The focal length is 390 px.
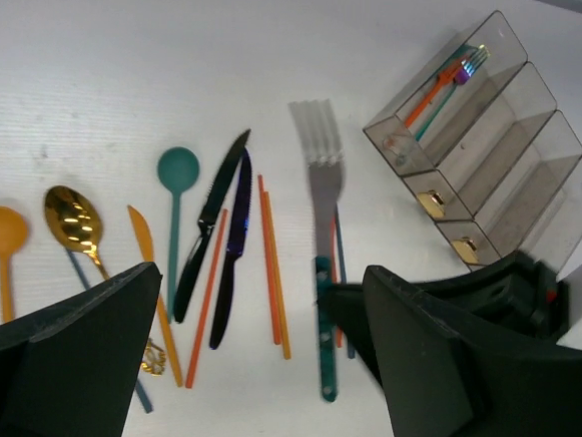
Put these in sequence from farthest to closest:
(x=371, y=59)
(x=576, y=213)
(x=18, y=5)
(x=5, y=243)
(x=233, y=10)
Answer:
1. (x=576, y=213)
2. (x=371, y=59)
3. (x=233, y=10)
4. (x=18, y=5)
5. (x=5, y=243)

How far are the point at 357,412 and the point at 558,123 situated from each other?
471 millimetres

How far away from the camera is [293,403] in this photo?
1.426ft

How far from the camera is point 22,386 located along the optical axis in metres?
0.07

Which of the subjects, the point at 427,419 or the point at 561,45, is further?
the point at 561,45

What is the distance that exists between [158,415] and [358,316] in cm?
26.2

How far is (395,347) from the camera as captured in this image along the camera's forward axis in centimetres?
11.3

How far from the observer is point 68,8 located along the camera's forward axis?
36.7 centimetres

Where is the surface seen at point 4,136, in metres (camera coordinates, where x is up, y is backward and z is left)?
(0.074, -0.341, 0.258)

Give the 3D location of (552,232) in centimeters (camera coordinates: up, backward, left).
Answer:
(-2.0, -59.3, -39.0)

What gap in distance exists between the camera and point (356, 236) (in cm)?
47.7

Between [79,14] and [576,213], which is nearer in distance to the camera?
[79,14]

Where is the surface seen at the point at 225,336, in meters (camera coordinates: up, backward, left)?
(-0.125, -0.409, 0.069)

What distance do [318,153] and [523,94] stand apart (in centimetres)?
32.2

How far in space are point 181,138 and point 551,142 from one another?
0.52m

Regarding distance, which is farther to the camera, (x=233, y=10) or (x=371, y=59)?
(x=371, y=59)

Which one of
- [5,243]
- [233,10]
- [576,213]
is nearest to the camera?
[5,243]

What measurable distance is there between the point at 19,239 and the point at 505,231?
1.878 feet

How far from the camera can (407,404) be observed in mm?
104

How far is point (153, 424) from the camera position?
0.38 m

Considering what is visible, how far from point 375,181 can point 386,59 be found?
0.16 meters

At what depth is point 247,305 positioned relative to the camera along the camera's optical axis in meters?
0.42

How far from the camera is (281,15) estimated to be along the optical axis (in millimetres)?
453
